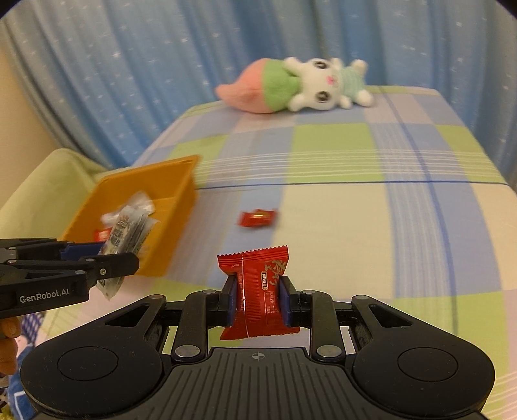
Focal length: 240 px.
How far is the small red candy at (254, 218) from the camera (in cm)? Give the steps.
Actual size ≈ 4.8 cm
Edges: (239, 219), (275, 217)
Size in the image = √((275 − 239)² + (219 − 217)²) = 36 px
Distance = focal length × actual size / size in the image = 240 × 4.8 / 36 = 32.0 cm
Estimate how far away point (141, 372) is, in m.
0.045
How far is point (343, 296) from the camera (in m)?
0.232
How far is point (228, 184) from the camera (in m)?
0.404
